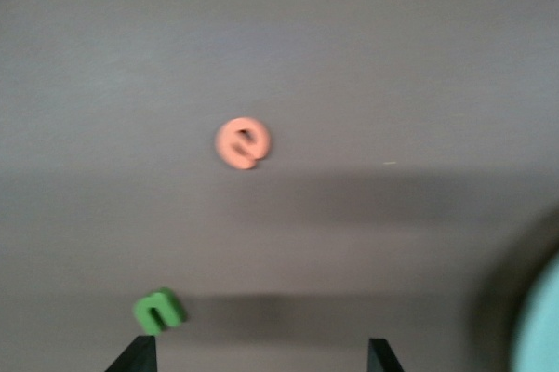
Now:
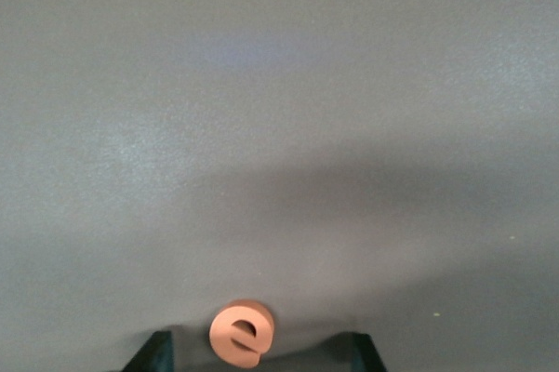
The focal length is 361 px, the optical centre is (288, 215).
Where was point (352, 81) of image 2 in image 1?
out of view
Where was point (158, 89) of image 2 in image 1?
out of view
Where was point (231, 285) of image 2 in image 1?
[241, 106]
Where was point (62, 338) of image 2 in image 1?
[101, 122]
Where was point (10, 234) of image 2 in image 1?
[76, 27]
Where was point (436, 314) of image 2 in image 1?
[389, 162]
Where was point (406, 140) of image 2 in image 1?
[397, 19]
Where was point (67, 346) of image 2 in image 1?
[104, 129]
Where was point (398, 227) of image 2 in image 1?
[376, 87]
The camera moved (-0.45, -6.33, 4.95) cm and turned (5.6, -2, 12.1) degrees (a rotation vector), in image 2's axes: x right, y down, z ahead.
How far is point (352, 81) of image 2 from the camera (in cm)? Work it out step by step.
Match in image 1: out of view, so can't triangulate
Estimated depth ≈ 13.9 cm
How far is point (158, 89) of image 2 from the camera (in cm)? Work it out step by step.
Match in image 1: out of view, so can't triangulate
Estimated depth ≈ 14.1 cm
